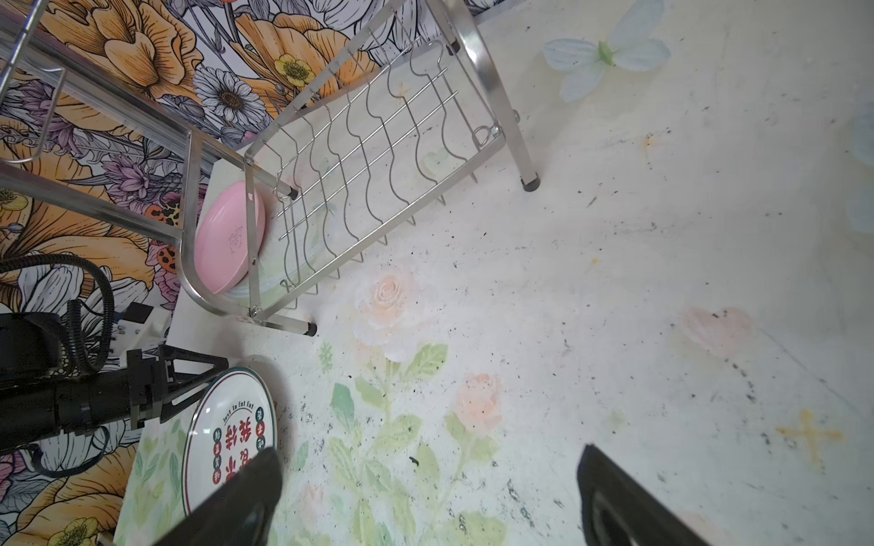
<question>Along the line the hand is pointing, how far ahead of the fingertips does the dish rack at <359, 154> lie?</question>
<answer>About 41.4 centimetres</answer>
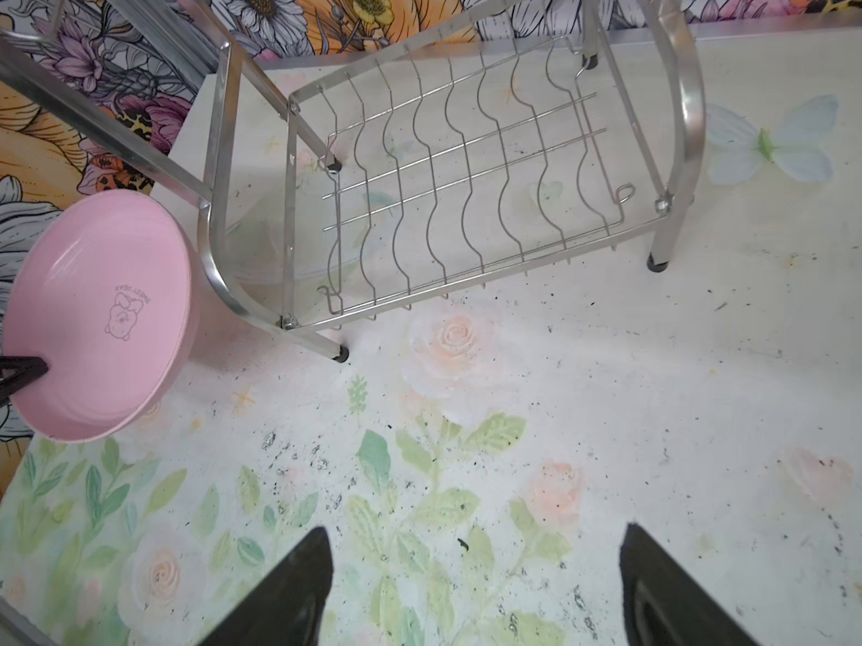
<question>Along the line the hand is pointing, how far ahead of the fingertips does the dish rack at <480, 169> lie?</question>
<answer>About 36.2 centimetres</answer>
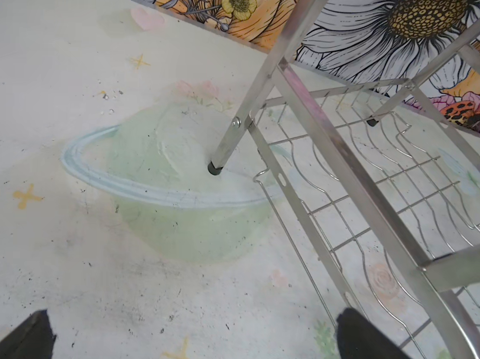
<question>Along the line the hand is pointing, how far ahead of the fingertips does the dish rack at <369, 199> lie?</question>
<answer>About 8.0 centimetres</answer>
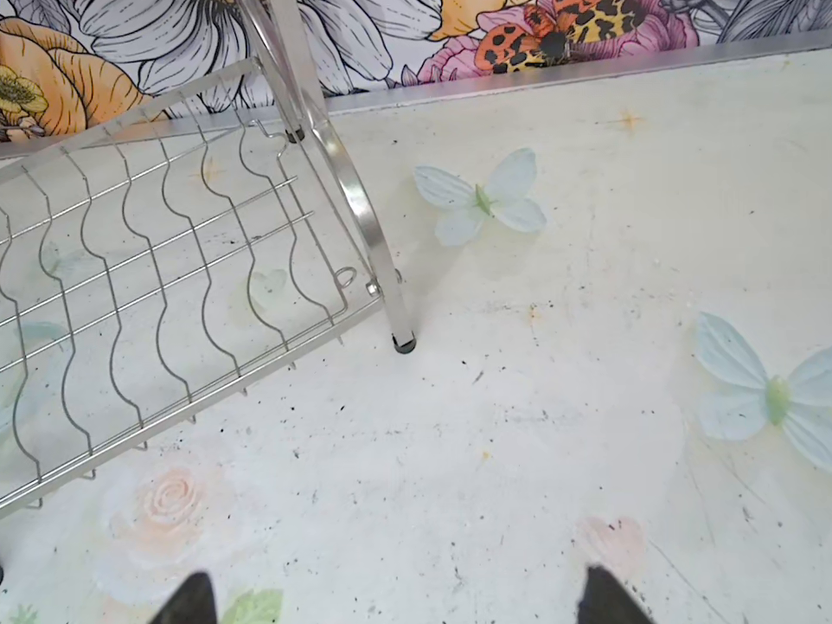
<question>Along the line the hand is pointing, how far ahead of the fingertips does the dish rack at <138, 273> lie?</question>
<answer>About 37.4 centimetres</answer>
